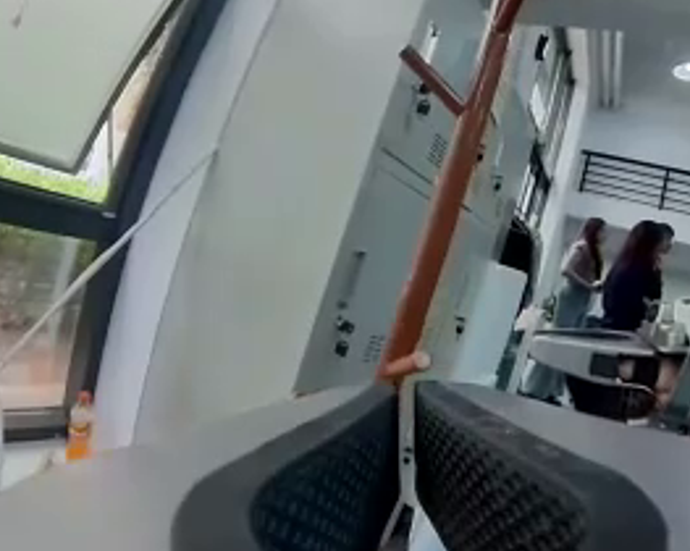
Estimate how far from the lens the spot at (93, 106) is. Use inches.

Looks like 43.8 in.

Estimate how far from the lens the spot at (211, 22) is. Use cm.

Estimated at 99.3 cm.

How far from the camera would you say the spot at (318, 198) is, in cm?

Looks like 69.6 cm.

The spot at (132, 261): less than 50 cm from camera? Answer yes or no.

No.

